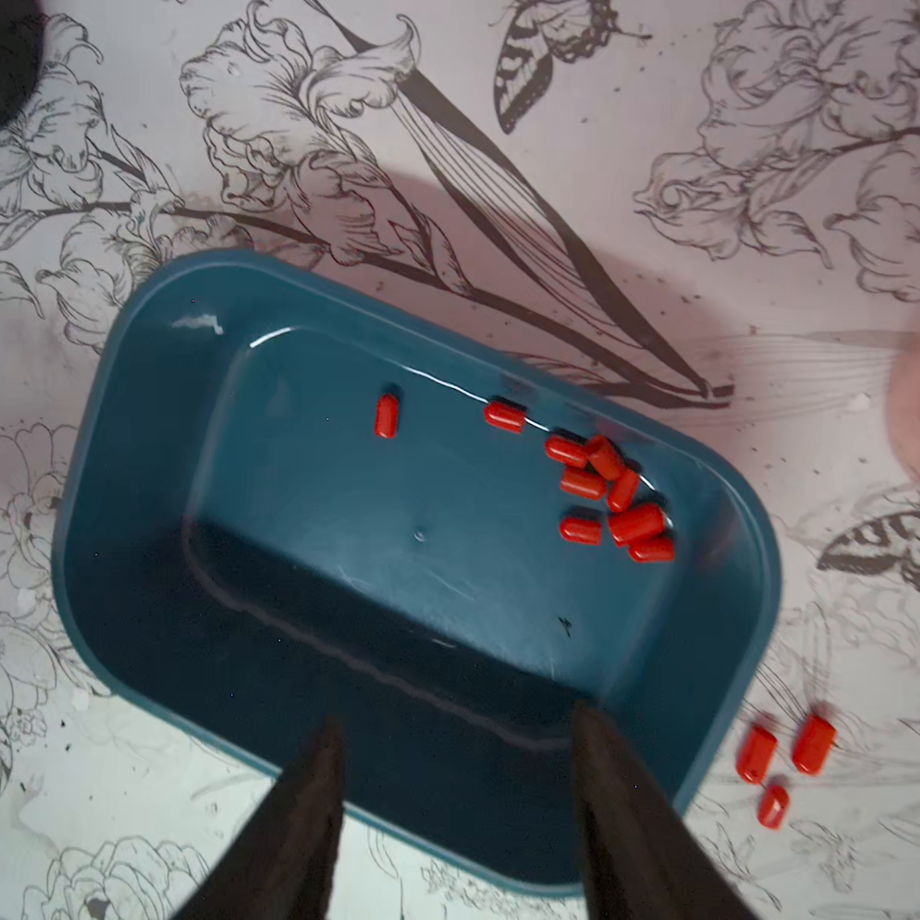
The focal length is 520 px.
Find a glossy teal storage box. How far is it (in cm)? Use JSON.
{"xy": [302, 570], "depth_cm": 24.9}
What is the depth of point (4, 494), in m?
0.27
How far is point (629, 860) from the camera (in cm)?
6.9
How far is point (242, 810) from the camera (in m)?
0.27
